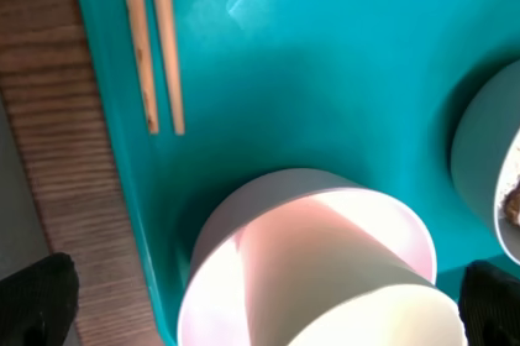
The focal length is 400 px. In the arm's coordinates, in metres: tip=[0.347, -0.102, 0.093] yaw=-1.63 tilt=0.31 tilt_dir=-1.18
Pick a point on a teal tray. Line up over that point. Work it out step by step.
Teal tray: pixel (350, 30)
Spot straight below the gripper: (209, 140)
Error right in the picture ≈ 0.067 m
Error up in the picture ≈ 0.048 m
Picture right, in the arm's axes = (cos(yaw), sin(yaw)) = (cos(-1.63), sin(-1.63)) = (-0.059, -0.998)
Picture up, in the arm's axes = (-sin(yaw), cos(yaw)) = (0.998, -0.059)
Move = error right × picture right + error up × picture up = 0.067 × (-0.059, -0.998) + 0.048 × (0.998, -0.059) = (0.044, -0.070) m
Goal = tip + move = (0.347, -0.102) + (0.044, -0.070) = (0.391, -0.172) m
Length of the move = √(0.044² + (-0.070)²) = 0.083 m
Lined up already (within 0.02 m)? 0.083 ≥ 0.02, so no
